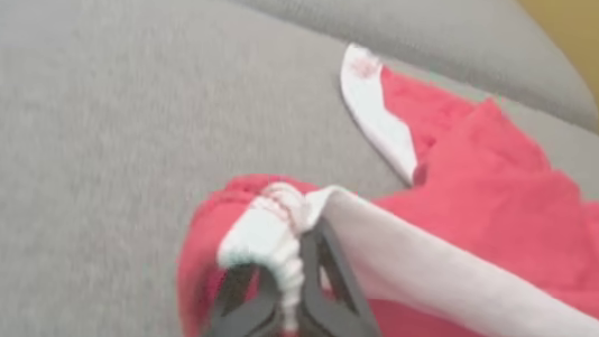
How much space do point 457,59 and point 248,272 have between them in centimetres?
60.1

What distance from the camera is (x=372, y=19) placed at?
23.72 inches

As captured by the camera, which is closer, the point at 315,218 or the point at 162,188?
the point at 315,218

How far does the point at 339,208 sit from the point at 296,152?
161mm

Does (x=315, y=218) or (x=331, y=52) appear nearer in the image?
(x=315, y=218)

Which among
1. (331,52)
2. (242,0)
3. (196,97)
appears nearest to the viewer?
(196,97)

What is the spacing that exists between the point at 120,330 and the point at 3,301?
34 millimetres

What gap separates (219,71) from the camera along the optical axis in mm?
293

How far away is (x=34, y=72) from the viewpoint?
23.0 centimetres

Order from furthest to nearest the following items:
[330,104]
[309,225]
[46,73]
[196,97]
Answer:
[330,104] → [196,97] → [46,73] → [309,225]

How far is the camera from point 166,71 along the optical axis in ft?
0.89

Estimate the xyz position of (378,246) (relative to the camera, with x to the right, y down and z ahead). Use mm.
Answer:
(15, 15, 107)

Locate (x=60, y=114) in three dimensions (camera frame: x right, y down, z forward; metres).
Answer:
(-0.096, -0.022, 0.217)

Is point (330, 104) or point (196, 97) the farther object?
point (330, 104)

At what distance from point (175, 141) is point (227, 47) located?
104mm

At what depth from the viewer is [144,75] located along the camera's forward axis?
261 millimetres

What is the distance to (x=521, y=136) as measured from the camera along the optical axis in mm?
305

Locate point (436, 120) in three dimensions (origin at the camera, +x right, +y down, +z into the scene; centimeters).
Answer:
(7.9, -2.8, 32.1)

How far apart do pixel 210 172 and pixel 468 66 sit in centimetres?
49.2

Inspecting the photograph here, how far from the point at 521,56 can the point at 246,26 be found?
1.527ft

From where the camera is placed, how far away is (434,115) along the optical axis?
1.069ft

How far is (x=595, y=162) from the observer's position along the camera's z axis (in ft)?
1.45

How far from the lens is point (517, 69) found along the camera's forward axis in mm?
679
